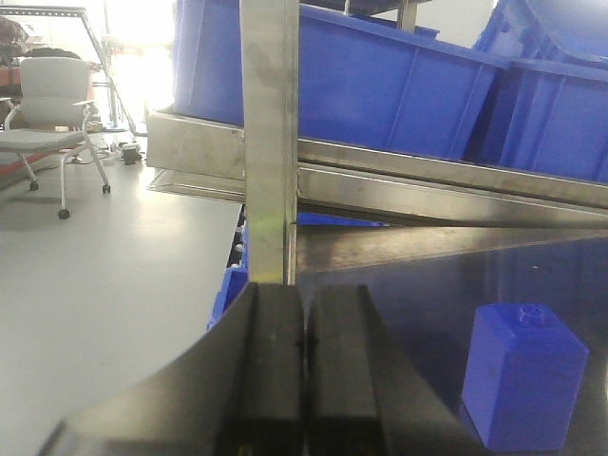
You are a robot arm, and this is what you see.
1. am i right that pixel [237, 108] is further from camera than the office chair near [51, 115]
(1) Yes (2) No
(2) No
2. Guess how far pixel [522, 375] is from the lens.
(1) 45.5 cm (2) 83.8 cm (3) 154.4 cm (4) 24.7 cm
(4) 24.7 cm
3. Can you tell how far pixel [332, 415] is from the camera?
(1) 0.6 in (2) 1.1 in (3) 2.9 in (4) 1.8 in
(3) 2.9 in
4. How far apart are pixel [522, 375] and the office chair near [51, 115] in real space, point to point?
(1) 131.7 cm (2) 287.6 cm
(2) 287.6 cm
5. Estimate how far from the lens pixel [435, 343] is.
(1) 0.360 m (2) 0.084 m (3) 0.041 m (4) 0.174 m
(1) 0.360 m
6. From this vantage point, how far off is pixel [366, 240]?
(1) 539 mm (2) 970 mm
(1) 539 mm
